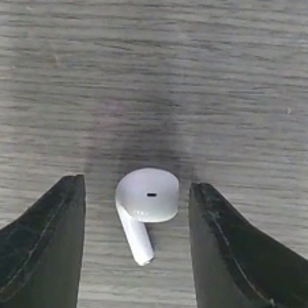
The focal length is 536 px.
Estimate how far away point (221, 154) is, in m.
0.15
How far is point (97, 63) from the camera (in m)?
0.15
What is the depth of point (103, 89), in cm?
14.8
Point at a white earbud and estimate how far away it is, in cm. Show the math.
Location: (146, 202)
Endpoints: (119, 216), (175, 216)
Size in pixels = 175 − 119 = 56 px
True size ≈ 1.6 cm
Distance = focal length × true size ÷ size in pixels = 536 × 1.6 ÷ 56 = 15.3 cm
